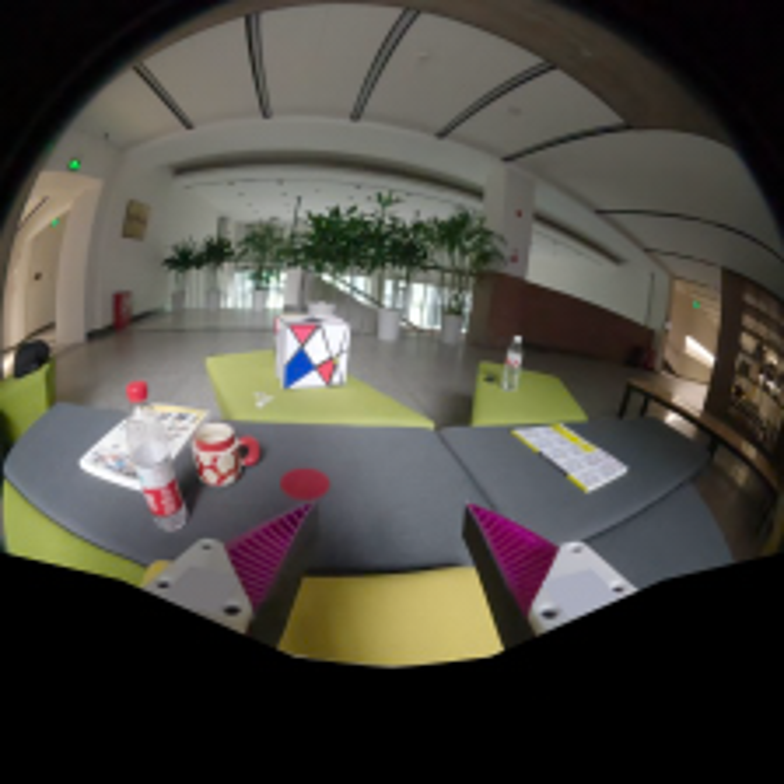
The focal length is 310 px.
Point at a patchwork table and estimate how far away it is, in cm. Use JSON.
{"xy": [414, 449], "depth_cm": 69.8}
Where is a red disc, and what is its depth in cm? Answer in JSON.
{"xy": [306, 484], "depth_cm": 51.9}
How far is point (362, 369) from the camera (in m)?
2.61
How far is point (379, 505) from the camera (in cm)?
49.7
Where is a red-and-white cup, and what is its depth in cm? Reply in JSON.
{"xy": [218, 453], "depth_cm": 44.4}
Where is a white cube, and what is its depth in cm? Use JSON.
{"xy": [309, 351], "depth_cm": 90.8}
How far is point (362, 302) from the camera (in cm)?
506.3
